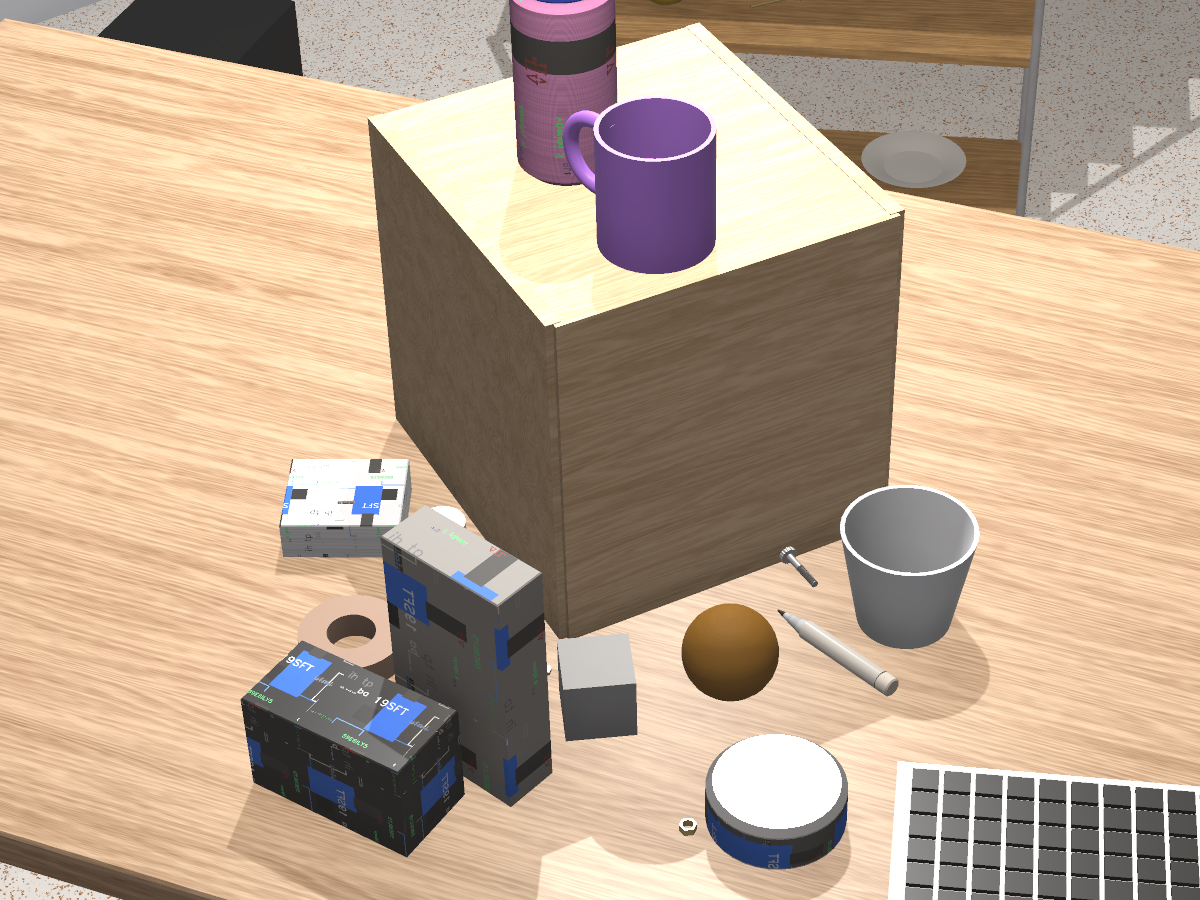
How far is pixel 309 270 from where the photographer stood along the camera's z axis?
6.650 ft

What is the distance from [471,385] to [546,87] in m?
0.211

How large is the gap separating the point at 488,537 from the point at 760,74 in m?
2.339

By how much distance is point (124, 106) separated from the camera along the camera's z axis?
222.1 cm

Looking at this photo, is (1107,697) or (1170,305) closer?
(1107,697)

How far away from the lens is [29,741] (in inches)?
64.46

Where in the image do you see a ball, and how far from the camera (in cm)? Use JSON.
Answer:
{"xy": [730, 652], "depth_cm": 160.9}

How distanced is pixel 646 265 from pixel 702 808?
0.331 m

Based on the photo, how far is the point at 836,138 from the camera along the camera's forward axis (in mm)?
3823

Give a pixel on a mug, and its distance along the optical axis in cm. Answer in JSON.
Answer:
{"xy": [645, 193], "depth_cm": 153.9}

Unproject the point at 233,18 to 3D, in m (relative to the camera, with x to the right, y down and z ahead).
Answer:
(-0.493, -0.580, 3.500)

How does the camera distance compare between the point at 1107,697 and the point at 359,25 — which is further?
the point at 359,25

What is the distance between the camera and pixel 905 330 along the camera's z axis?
1.948m

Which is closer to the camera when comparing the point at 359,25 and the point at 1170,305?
the point at 1170,305

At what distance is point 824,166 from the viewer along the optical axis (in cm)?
166.2

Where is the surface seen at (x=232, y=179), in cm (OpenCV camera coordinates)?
(-30.1, -22.1, 212.9)

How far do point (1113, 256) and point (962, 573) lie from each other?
0.465 meters

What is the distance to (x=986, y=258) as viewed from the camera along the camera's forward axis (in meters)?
2.017

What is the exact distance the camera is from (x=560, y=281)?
5.156 feet
